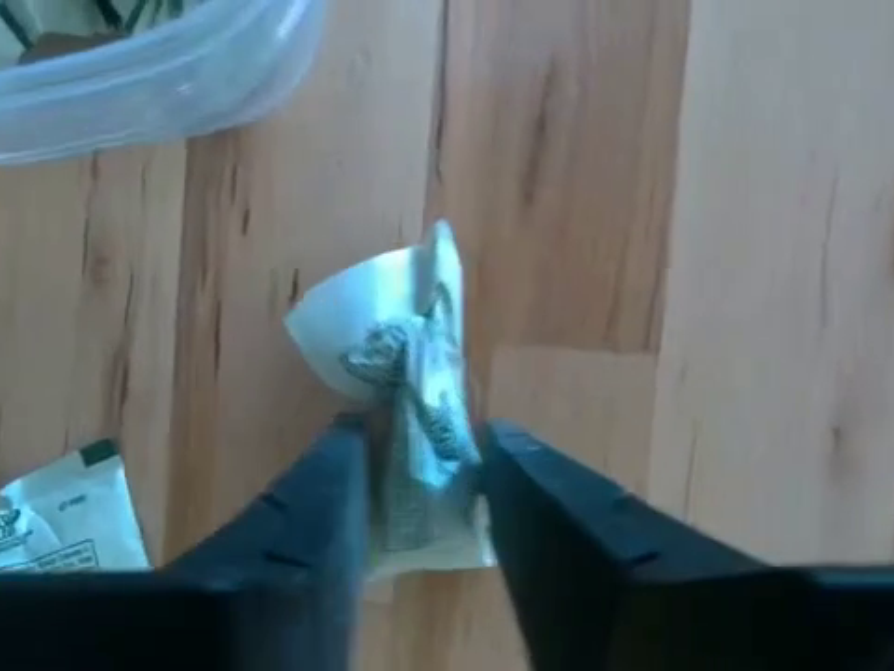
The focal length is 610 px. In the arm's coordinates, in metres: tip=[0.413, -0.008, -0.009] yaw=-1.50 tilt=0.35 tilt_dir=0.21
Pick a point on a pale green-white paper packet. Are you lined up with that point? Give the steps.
Pale green-white paper packet: at (373, 323)
Going straight down, the gripper lands at: (429, 440)
Gap right in the picture ≈ -0.009 m
Gap up in the picture ≈ 0.021 m
Picture right, in the arm's axes = (cos(yaw), sin(yaw)) = (cos(-1.50), sin(-1.50)) = (0.071, -0.997)
Picture up, in the arm's axes = (-sin(yaw), cos(yaw)) = (0.997, 0.071)
Move = gap right × picture right + gap up × picture up = -0.009 × (0.071, -0.997) + 0.021 × (0.997, 0.071) = (0.020, 0.010) m
Goal = tip + move = (0.413, -0.008) + (0.020, 0.010) = (0.433, 0.002) m
Length of the move = √(0.020² + 0.010²) = 0.022 m
Lined up (within 0.02 m)? 0.022 ≥ 0.02, so no
